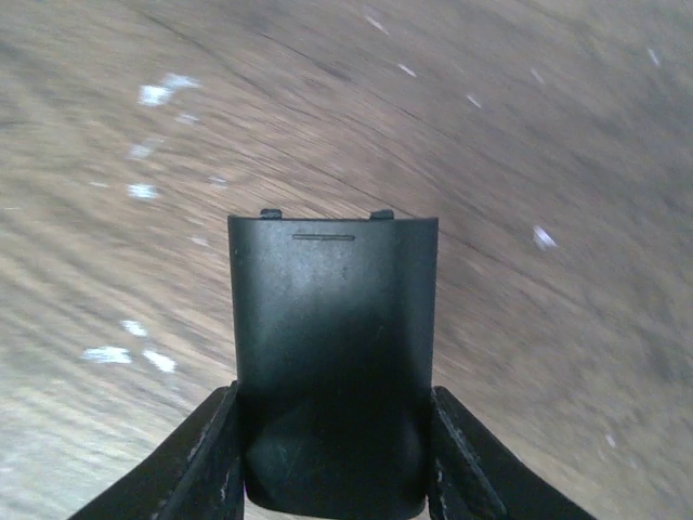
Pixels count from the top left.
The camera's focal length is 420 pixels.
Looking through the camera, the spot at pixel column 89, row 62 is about 0.181 m away.
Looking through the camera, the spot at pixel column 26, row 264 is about 0.168 m away.
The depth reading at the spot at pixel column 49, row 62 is 0.180 m.
